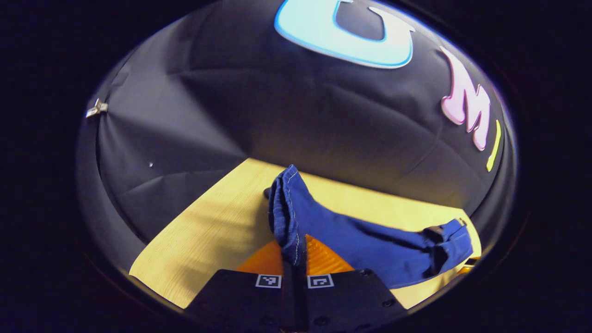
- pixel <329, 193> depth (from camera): 0.379 m
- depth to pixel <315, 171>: 0.430 m
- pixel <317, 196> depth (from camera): 0.359 m
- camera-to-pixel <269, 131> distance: 0.358 m
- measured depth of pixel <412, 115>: 0.232 m
